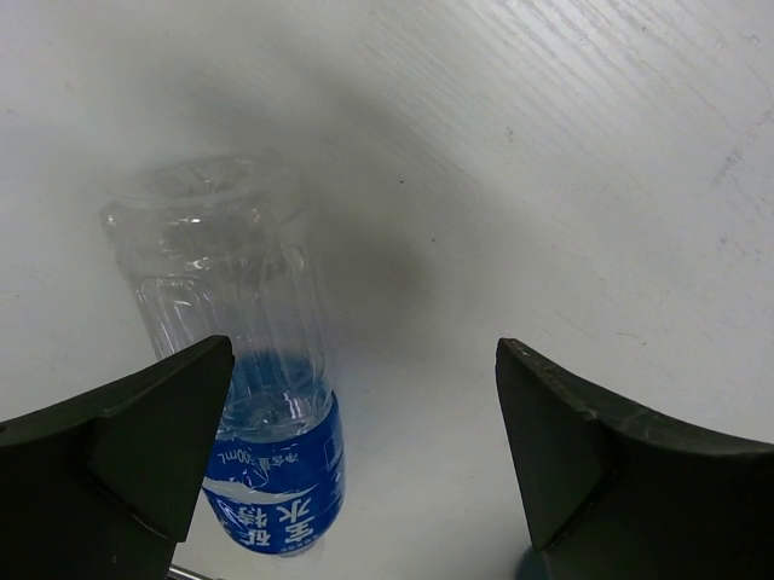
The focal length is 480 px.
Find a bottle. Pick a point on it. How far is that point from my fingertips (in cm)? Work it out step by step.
Where the fingertips would meet: pixel (360, 348), depth ~ 14.9 cm
Bottle: pixel (206, 232), depth ~ 19.5 cm
Ahead = object depth - fingertip depth = 19.5 - 14.9 = 4.6 cm
Right of the fingertips ~ -6.5 cm
Down from the fingertips ~ -4.2 cm
Total distance = sqrt(ahead**2 + right**2 + down**2) = sqrt(4.6**2 + (-6.5)**2 + (-4.2)**2) = 9.0 cm
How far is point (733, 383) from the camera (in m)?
0.226
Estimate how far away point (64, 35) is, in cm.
15.9
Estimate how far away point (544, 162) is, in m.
0.175
